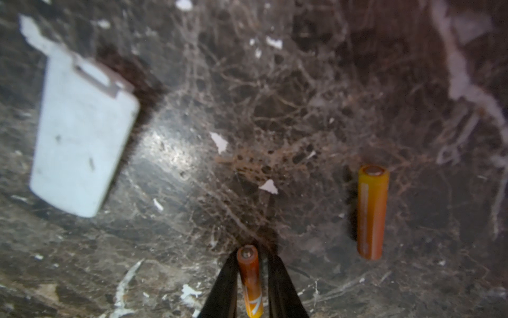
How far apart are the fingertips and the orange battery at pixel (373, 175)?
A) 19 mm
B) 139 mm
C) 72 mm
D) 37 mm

C

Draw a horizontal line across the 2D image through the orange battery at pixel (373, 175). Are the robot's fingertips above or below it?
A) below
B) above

A

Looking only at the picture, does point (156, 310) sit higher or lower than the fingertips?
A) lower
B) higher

A

